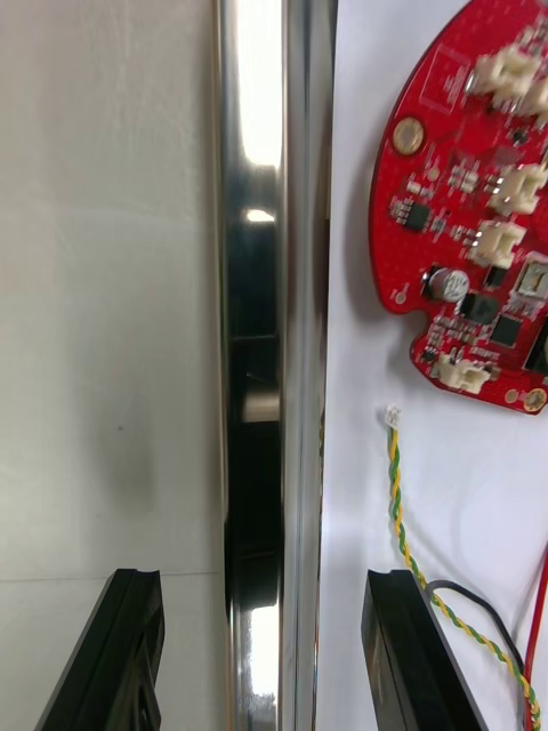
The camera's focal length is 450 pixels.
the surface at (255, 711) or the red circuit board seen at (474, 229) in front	the red circuit board seen at (474, 229)
